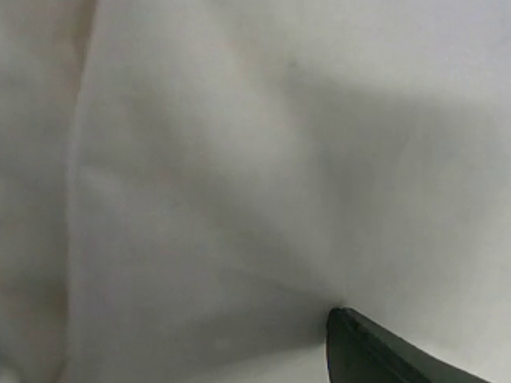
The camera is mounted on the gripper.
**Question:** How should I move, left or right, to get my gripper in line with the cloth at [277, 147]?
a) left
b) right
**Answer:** b

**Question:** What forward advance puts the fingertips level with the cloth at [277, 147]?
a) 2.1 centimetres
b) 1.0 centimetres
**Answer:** a

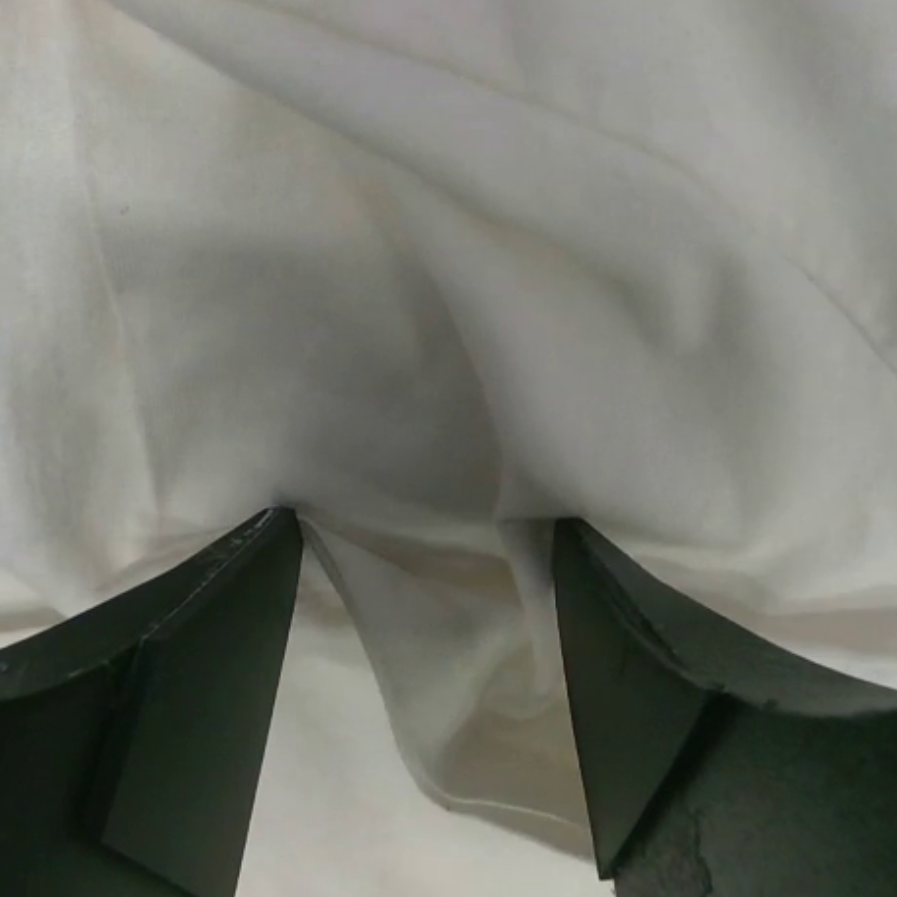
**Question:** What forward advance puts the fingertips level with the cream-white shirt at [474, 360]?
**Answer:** 1.9 centimetres

